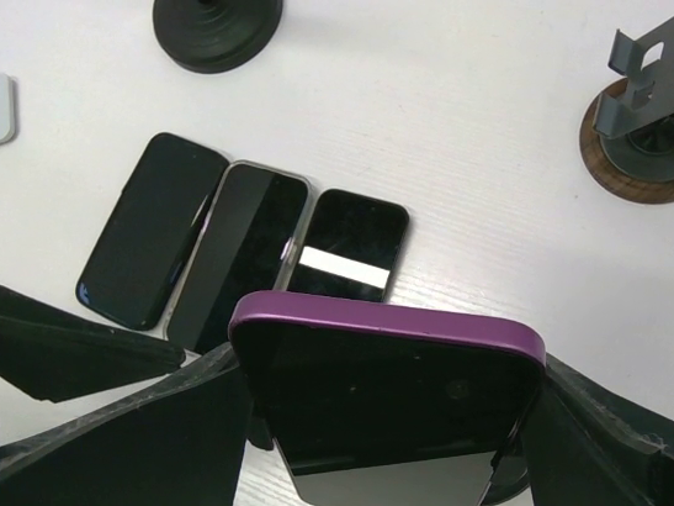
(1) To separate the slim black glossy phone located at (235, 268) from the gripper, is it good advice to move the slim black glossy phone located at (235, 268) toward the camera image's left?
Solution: yes
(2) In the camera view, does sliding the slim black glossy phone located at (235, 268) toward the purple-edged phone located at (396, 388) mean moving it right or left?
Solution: right
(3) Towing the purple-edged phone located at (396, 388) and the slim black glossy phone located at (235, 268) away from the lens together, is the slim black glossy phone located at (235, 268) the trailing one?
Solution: no
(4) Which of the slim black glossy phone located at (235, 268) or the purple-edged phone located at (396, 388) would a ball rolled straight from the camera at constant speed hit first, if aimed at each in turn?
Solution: the purple-edged phone
